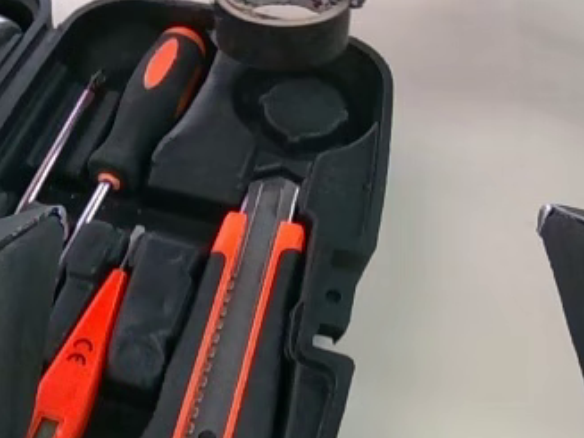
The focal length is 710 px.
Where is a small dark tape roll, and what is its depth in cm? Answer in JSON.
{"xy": [283, 8], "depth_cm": 27.8}
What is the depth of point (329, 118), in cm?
27.2
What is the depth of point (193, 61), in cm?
28.8
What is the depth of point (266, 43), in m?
0.259
